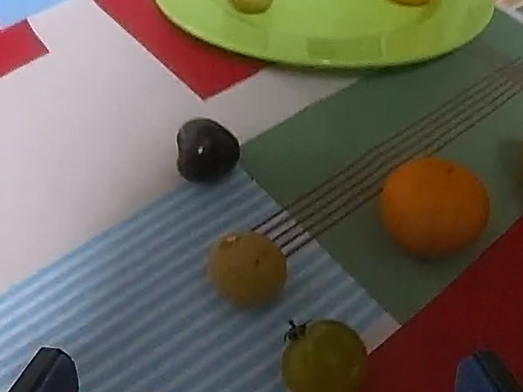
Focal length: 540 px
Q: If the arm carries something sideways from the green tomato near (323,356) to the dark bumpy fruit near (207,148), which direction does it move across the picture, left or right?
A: left
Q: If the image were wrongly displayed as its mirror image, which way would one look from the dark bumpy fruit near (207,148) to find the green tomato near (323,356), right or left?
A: left
